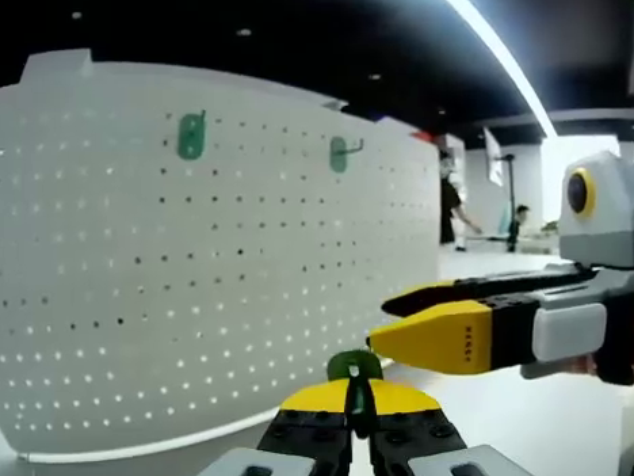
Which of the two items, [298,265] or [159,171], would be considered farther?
[298,265]

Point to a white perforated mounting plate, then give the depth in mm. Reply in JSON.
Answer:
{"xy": [174, 281], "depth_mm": 241}

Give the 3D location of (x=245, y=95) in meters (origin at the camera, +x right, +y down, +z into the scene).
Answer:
(-0.078, -0.148, 0.271)

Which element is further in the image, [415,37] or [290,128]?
[415,37]

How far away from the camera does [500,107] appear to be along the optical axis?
3524mm

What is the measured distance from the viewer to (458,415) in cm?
26.7

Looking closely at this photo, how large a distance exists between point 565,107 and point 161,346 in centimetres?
517.3

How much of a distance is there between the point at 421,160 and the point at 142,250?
0.432 m

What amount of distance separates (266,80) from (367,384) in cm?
328.5

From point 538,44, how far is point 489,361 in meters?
3.567

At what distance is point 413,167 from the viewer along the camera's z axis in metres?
0.443

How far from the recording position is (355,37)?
235.0 cm

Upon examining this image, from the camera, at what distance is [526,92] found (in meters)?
2.503

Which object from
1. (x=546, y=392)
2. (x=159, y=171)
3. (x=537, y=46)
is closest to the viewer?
(x=159, y=171)

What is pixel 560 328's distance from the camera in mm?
79

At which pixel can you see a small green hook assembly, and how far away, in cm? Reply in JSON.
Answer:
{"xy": [351, 366], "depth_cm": 11.6}

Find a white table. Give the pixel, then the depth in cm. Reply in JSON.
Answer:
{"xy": [538, 435], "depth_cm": 18.6}

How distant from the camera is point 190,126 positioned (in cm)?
24.1

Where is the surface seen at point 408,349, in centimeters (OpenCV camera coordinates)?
(3.7, 4.6, 10.9)

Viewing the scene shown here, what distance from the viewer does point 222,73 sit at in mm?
2511
